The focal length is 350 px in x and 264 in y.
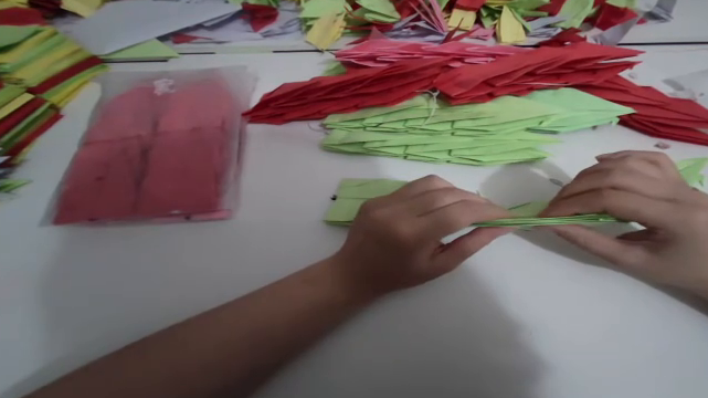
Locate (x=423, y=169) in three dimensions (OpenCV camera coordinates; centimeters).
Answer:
(6.6, -3.8, 32.6)

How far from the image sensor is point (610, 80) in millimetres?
315

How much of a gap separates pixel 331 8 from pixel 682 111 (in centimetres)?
42.8

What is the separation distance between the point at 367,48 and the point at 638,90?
0.290m

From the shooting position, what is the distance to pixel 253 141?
387 millimetres

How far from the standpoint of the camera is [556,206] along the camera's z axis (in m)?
0.203

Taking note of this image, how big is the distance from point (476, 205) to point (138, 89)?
0.392 m

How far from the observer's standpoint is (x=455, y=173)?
1.051ft

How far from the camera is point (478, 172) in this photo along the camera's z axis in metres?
0.317

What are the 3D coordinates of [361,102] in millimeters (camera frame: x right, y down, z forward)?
(8, -123, 338)

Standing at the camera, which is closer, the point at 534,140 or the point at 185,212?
the point at 534,140

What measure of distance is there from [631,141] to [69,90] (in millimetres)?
651

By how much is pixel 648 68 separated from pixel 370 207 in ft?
1.458

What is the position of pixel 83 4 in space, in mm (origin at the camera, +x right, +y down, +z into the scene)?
(-365, -358, 562)

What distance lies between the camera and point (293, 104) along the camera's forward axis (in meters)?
0.358

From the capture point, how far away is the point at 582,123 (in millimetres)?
304

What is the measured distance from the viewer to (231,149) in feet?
1.163

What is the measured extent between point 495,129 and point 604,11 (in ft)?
1.079

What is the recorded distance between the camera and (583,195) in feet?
0.626
